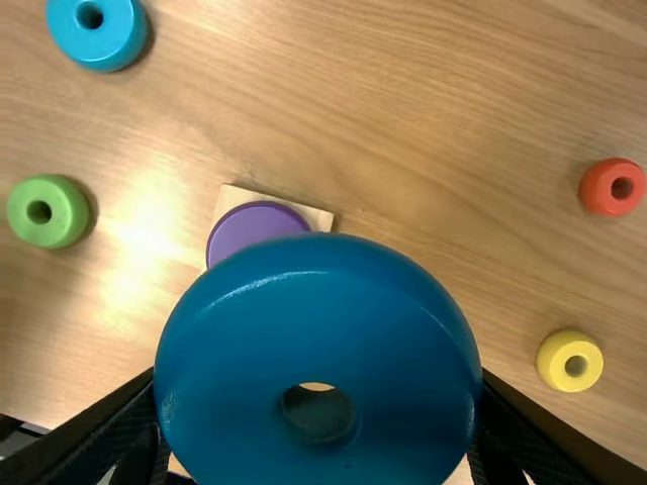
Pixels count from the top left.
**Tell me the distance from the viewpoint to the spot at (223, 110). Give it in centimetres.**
Roughly 28.9 cm.

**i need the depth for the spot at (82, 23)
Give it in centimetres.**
Roughly 26.2 cm.

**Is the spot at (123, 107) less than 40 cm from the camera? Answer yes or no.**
Yes.

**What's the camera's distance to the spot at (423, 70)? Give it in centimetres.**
Roughly 28.9 cm.

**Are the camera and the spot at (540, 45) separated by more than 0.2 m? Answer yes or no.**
Yes.

